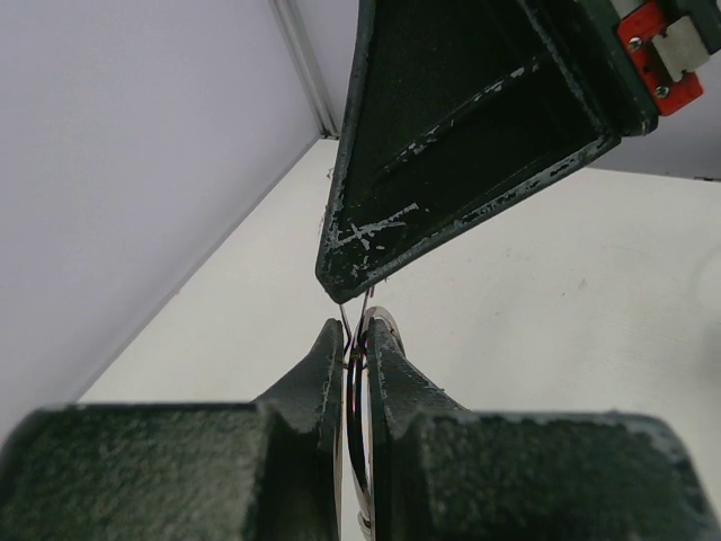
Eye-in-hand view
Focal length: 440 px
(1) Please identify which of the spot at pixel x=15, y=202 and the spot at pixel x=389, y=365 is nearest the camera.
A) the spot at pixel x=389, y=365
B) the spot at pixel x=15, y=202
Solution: A
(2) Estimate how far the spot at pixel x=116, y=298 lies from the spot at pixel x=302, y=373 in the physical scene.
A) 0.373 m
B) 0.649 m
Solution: B
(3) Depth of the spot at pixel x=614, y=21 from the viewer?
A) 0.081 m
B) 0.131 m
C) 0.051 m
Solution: A
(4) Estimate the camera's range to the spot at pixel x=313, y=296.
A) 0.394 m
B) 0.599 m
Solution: B
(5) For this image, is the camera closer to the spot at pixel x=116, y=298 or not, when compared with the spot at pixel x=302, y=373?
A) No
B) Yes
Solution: A
